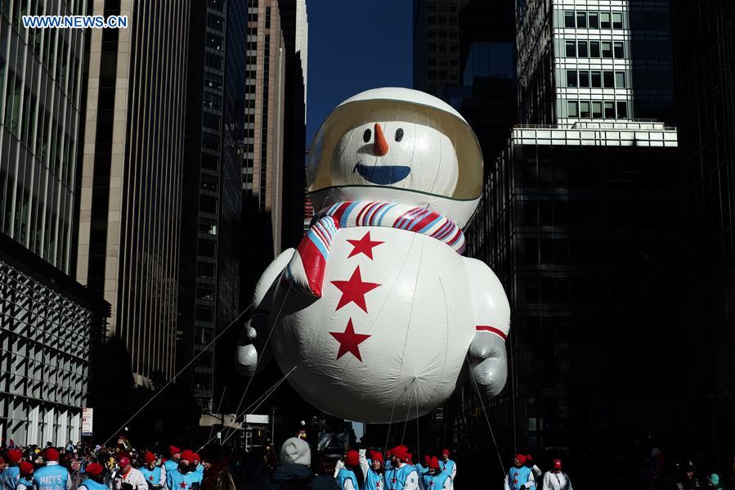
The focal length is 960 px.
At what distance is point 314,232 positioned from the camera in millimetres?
12055

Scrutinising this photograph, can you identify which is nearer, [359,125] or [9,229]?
[359,125]

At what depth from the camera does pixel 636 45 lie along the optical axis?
56.8 m

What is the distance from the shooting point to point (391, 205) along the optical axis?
1223 centimetres

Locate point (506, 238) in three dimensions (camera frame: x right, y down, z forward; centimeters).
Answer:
(754, -35, 5209)

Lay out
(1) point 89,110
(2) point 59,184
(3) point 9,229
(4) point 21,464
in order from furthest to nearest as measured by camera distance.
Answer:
(1) point 89,110 > (2) point 59,184 > (3) point 9,229 > (4) point 21,464

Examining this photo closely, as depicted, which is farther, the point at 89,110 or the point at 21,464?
the point at 89,110

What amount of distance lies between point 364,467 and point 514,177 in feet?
120

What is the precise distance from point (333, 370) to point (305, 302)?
35.3 inches

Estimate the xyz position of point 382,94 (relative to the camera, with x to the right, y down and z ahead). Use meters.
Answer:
(0.20, -2.00, 12.76)

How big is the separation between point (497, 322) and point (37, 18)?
75.6 ft

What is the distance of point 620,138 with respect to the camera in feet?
168

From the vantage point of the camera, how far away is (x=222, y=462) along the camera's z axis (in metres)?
7.34

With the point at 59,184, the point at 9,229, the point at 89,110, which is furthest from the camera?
the point at 89,110

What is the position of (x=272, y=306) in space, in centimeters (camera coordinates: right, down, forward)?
(-122, 79, 1232)

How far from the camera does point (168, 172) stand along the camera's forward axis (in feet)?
208

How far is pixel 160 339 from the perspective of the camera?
203 ft

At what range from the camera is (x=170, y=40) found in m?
62.7

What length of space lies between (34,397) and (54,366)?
238 cm

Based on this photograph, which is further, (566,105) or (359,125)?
(566,105)

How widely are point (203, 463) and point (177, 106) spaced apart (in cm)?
5414

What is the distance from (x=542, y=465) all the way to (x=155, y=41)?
36.0 metres

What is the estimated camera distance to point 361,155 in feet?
40.8
